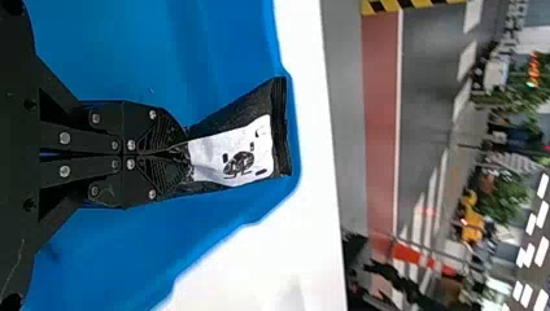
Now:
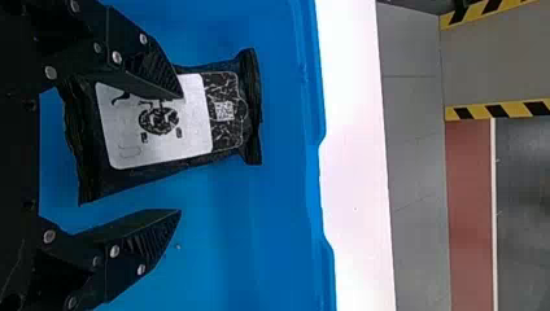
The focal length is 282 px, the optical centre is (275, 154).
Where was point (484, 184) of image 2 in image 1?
[392, 77]
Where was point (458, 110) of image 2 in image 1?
[373, 4]
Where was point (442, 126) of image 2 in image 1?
[359, 22]
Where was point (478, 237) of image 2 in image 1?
[386, 124]
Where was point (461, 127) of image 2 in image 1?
[375, 23]
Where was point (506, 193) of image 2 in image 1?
[408, 84]
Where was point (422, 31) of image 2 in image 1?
out of view
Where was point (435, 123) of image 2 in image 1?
[353, 19]
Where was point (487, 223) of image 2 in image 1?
[393, 111]
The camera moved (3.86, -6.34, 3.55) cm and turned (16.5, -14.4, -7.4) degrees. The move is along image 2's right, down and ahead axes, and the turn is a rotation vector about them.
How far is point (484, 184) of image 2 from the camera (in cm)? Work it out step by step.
In image 1: (392, 77)
Lens distortion: small
With the camera's turn undone = (392, 77) rotated by (-16.5, 14.4, 7.4) degrees = (487, 177)
Shift in y = 177 - 184 = -7 px, too small to triangulate
Depth ~ 246.8 cm
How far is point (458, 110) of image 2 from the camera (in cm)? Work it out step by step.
In image 1: (373, 4)
Lens distortion: small
With the camera's turn undone = (373, 4) rotated by (-16.5, 14.4, 7.4) degrees = (461, 103)
Shift in y = 103 - 110 = -7 px, too small to triangulate
Depth ~ 191.8 cm
